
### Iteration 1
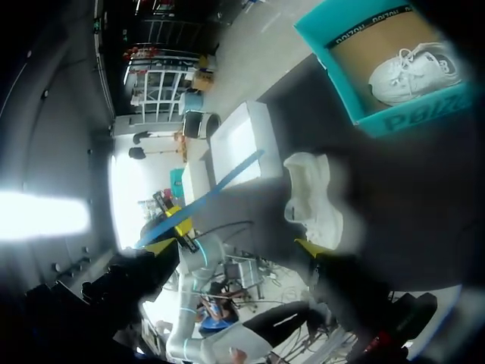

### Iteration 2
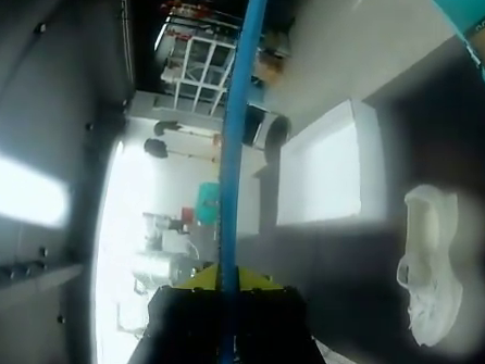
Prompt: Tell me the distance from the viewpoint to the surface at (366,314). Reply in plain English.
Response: It's about 0.42 m away.

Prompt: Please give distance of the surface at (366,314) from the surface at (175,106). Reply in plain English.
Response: roughly 5.03 m

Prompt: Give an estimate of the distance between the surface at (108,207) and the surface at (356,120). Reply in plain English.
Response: Just about 4.81 m.

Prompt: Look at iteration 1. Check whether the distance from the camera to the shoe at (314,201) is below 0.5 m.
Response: Yep

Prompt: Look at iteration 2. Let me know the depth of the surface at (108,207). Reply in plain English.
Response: Somewhere near 4.15 m.

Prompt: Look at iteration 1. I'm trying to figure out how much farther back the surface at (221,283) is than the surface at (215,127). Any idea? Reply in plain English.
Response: Close to 1.48 m.

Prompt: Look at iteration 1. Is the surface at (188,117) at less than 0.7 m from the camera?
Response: Nope

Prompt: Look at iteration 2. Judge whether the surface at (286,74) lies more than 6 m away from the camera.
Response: Nope

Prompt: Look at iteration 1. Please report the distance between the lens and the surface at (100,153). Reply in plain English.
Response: The depth is 3.45 m.

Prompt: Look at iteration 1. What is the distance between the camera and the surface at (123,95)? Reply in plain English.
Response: 3.38 m from the camera.

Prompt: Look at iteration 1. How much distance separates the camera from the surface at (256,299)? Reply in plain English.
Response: I'd say 2.27 m.

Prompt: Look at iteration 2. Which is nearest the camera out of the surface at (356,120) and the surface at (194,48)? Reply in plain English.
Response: The closer one is the surface at (356,120).

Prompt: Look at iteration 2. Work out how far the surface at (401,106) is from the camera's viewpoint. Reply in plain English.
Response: 0.43 m, roughly.

